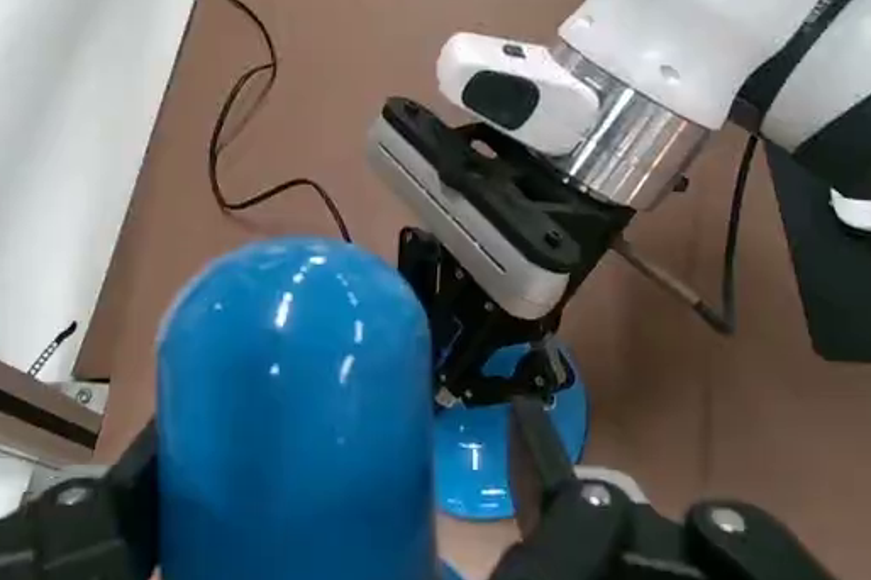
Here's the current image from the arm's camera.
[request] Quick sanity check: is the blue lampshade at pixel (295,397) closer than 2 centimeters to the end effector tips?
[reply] No.
